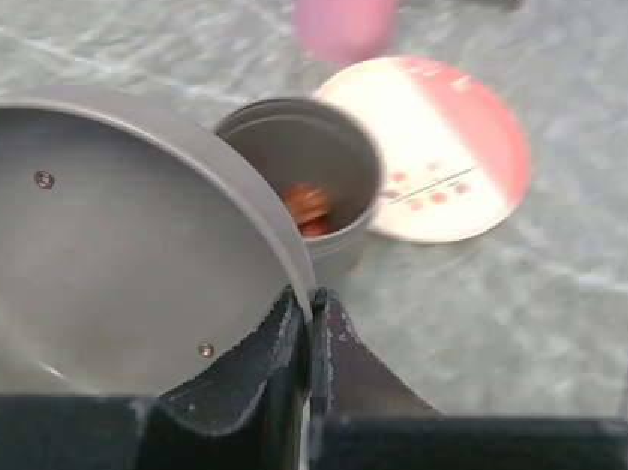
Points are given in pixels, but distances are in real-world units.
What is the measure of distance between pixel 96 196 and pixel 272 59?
1.509 feet

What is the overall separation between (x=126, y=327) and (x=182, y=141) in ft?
0.243

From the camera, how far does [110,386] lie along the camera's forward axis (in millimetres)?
181

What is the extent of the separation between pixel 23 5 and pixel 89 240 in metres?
0.529

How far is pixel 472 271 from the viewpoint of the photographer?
1.616 ft

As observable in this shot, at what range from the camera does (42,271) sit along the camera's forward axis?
0.556 ft

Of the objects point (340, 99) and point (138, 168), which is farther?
point (340, 99)

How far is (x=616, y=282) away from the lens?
0.503m

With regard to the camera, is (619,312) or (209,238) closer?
(209,238)

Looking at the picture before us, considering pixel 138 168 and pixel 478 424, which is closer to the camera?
pixel 478 424

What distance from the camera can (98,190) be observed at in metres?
0.157

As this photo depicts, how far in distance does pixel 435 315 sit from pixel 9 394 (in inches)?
13.88

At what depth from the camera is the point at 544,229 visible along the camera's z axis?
1.710 feet

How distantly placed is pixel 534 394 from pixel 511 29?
1.359ft

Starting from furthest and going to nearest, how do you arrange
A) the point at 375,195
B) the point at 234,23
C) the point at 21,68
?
the point at 234,23
the point at 21,68
the point at 375,195

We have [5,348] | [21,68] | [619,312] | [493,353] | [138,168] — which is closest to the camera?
[138,168]

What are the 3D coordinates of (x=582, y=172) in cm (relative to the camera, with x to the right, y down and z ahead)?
(26.1, -6.1, 55.9)

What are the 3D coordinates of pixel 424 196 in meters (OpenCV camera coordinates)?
(0.098, -0.034, 0.515)

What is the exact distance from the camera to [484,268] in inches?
19.50

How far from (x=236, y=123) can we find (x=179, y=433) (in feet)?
1.085

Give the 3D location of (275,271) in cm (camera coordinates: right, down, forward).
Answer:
(-1.0, 0.9, 15.1)

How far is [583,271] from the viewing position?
504 mm

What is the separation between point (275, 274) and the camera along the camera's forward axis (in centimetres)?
15.1
